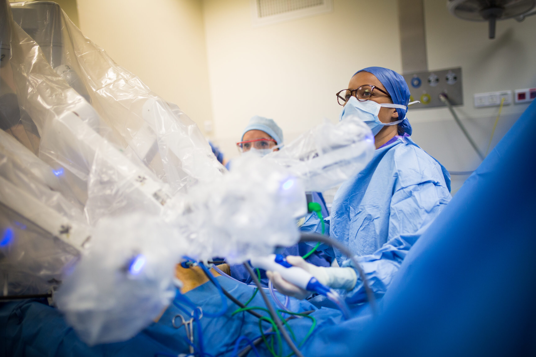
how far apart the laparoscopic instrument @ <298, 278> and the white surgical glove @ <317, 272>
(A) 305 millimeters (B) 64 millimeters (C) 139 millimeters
B

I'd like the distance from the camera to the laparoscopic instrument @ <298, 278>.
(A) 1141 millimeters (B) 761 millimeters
B

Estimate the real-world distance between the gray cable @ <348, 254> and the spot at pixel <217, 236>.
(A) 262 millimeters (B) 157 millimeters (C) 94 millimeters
A

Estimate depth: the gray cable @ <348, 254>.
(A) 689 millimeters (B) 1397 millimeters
A

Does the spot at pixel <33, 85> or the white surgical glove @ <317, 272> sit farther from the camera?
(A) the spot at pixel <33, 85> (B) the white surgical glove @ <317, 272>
A

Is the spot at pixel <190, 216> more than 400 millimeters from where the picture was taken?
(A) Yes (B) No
A

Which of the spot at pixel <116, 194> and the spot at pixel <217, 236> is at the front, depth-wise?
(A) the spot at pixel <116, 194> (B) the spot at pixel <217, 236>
B

